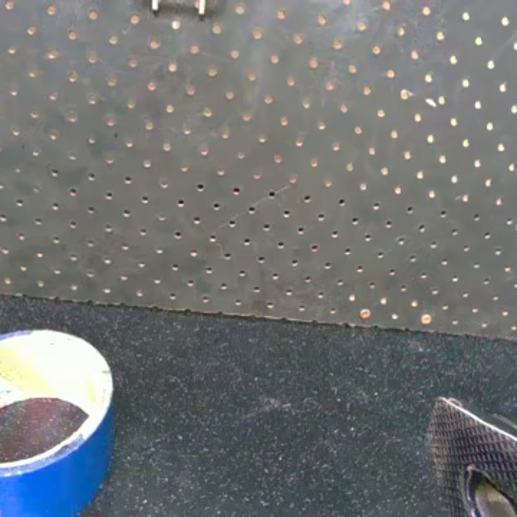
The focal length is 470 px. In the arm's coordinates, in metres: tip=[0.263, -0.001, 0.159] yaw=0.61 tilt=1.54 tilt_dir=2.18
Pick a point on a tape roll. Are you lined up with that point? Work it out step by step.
Tape roll: at (36, 372)
Where the gripper would land if lowered vertically: below the image
Error right in the image ≈ -0.095 m
Error up in the image ≈ 0.135 m
Image right, in the arm's axes = (cos(yaw), sin(yaw)) = (cos(0.61), sin(0.61)) = (0.820, 0.573)
Image up, in the arm's axes = (-sin(yaw), cos(yaw)) = (-0.573, 0.820)
Move = error right · image right + error up · image up = -0.095 · (0.820, 0.573) + 0.135 · (-0.573, 0.820) = (-0.155, 0.056) m
New position = tip + move = (0.263, -0.001) + (-0.155, 0.056) = (0.108, 0.055) m
Distance to move = √((-0.155)² + 0.056²) = 0.165 m
Lined up (within 0.02 m)? 0.165 ≥ 0.02, so no
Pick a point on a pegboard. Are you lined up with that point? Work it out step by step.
Pegboard: at (362, 162)
Where the gripper would land if lowered vertically: below the image
Error right in the image ≈ 0.100 m
Error up in the image ≈ 0.250 m
Image right, in the arm's axes = (cos(yaw), sin(yaw)) = (cos(0.61), sin(0.61)) = (0.820, 0.573)
Image up, in the arm's axes = (-sin(yaw), cos(yaw)) = (-0.573, 0.820)
Move = error right · image right + error up · image up = 0.100 · (0.820, 0.573) + 0.250 · (-0.573, 0.820) = (-0.061, 0.262) m
New position = tip + move = (0.263, -0.001) + (-0.061, 0.262) = (0.202, 0.261) m
Distance to move = √((-0.061)² + 0.262²) = 0.269 m
Lined up (within 0.02 m)? 0.269 ≥ 0.02, so no
